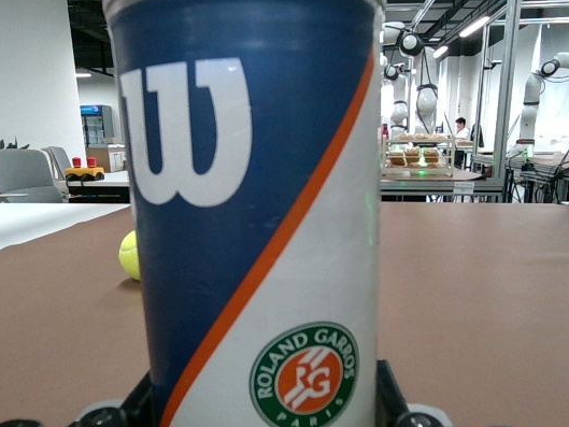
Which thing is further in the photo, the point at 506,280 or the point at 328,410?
the point at 506,280

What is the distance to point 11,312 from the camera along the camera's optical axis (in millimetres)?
448

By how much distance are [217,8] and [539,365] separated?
350mm

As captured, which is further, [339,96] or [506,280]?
[506,280]

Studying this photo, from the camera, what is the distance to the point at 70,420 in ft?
0.880

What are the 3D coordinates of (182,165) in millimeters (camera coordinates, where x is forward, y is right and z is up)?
(98, -24, 11)

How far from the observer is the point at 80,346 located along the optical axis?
0.366m

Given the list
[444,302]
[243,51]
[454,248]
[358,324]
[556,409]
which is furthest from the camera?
[454,248]

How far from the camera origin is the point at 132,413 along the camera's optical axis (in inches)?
4.71

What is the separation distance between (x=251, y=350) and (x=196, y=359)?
1.5cm

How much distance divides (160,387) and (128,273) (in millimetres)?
480

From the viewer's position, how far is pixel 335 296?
0.106 metres

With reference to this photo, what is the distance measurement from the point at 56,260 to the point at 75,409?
0.415 m

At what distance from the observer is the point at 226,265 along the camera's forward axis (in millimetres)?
100

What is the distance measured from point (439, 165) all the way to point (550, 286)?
1.580 metres

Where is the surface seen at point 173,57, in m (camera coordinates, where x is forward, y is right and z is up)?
(0.094, -0.024, 0.034)

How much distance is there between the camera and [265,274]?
0.329 feet

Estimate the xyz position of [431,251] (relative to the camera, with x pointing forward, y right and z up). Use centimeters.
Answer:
(64.6, 23.2, -5.9)

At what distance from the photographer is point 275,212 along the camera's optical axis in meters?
0.098

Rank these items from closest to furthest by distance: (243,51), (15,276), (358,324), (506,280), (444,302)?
1. (243,51)
2. (358,324)
3. (444,302)
4. (506,280)
5. (15,276)

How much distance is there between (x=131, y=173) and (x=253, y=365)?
0.058m

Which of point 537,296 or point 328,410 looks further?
point 537,296

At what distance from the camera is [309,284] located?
0.338ft
